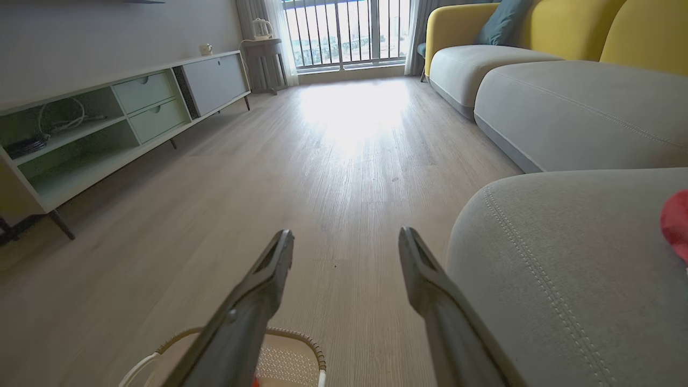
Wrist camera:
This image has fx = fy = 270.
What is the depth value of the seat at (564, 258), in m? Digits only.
0.266
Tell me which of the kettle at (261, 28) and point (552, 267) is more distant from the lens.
kettle at (261, 28)
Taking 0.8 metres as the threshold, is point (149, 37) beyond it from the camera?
yes
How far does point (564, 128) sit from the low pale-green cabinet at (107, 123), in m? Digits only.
1.747
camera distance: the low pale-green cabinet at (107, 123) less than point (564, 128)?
no
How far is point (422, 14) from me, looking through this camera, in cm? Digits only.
293.5
